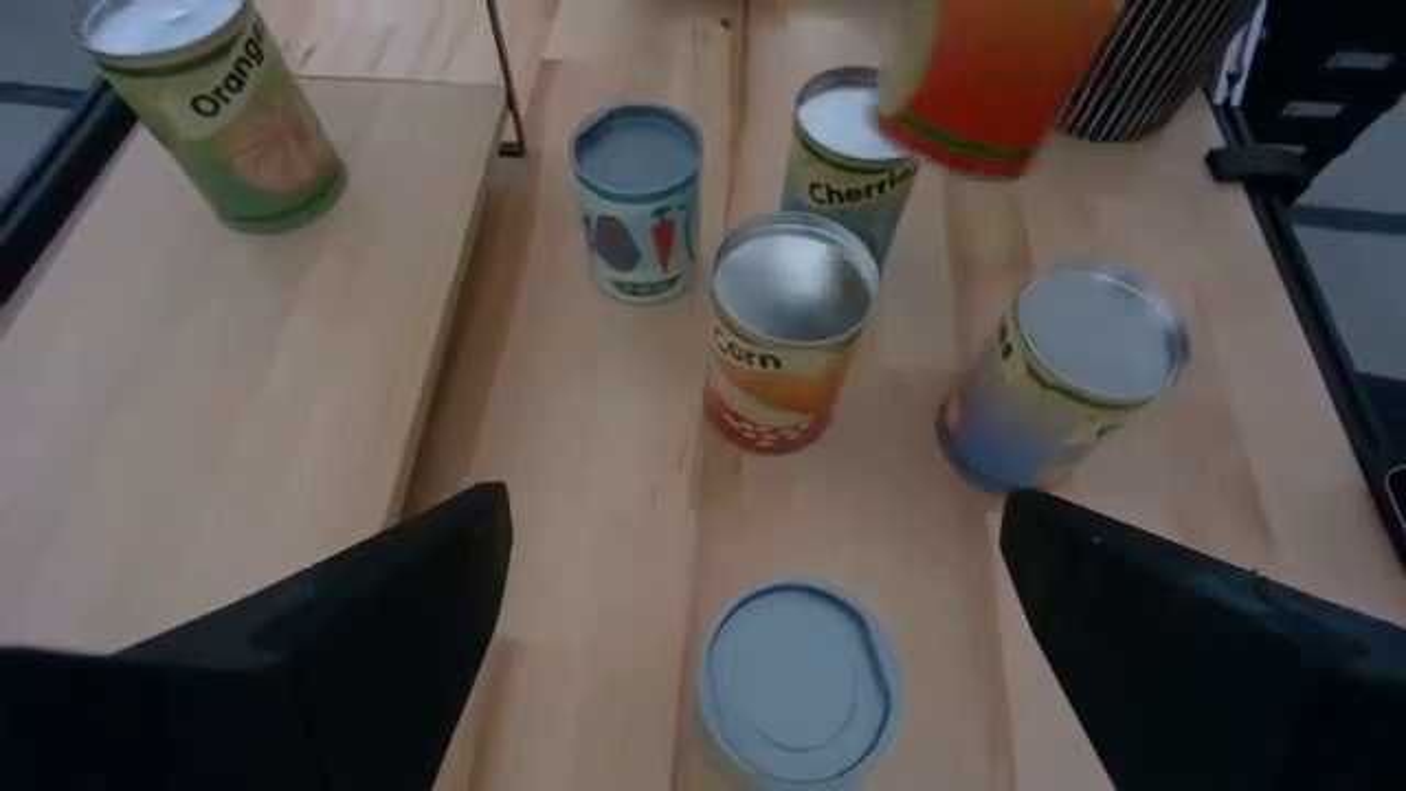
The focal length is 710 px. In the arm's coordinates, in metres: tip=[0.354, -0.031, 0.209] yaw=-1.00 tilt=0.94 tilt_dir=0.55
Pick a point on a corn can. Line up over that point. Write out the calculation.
Corn can: pixel (794, 330)
Going straight down, the gripper lands at: (728, 708)
Offset right in the picture ≈ 0.026 m
Offset up in the picture ≈ 0.133 m
Picture right, in the arm's axes = (cos(yaw), sin(yaw)) = (cos(-1.00), sin(-1.00)) = (0.540, -0.841)
Picture up, in the arm's axes = (-sin(yaw), cos(yaw)) = (0.841, 0.540)
Move = offset right × picture right + offset up × picture up = 0.026 × (0.540, -0.841) + 0.133 × (0.841, 0.540) = (0.126, 0.050) m
Goal = tip + move = (0.354, -0.031) + (0.126, 0.050) = (0.480, 0.019) m
Length of the move = √(0.126² + 0.050²) = 0.136 m
Lined up to begin with (within 0.02 m)? 0.136 ≥ 0.02, so no
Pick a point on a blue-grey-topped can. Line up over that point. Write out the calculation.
Blue-grey-topped can: pixel (796, 673)
Going straight down, the gripper lands at: (728, 708)
Offset right in the picture ≈ 0.023 m
Offset up in the picture ≈ 0.011 m
Picture right, in the arm's axes = (cos(yaw), sin(yaw)) = (cos(-1.00), sin(-1.00)) = (0.540, -0.841)
Picture up, in the arm's axes = (-sin(yaw), cos(yaw)) = (0.841, 0.540)
Move = offset right × picture right + offset up × picture up = 0.023 × (0.540, -0.841) + 0.011 × (0.841, 0.540) = (0.022, -0.013) m
Goal = tip + move = (0.354, -0.031) + (0.022, -0.013) = (0.376, -0.044) m
Length of the move = √(0.022² + (-0.013)²) = 0.026 m
Lined up to begin with (within 0.02 m)? 0.026 ≥ 0.02, so no
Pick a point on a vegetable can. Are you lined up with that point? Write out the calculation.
Vegetable can: pixel (638, 198)
Going straight down, the gripper lands at: (728, 708)
Offset right in the picture ≈ -0.040 m
Offset up in the picture ≈ 0.218 m
Picture right, in the arm's axes = (cos(yaw), sin(yaw)) = (cos(-1.00), sin(-1.00)) = (0.540, -0.841)
Picture up, in the arm's axes = (-sin(yaw), cos(yaw)) = (0.841, 0.540)
Move = offset right × picture right + offset up × picture up = -0.040 × (0.540, -0.841) + 0.218 × (0.841, 0.540) = (0.162, 0.151) m
Goal = tip + move = (0.354, -0.031) + (0.162, 0.151) = (0.516, 0.120) m
Length of the move = √(0.162² + 0.151²) = 0.221 m
Lined up (within 0.02 m)? 0.221 ≥ 0.02, so no
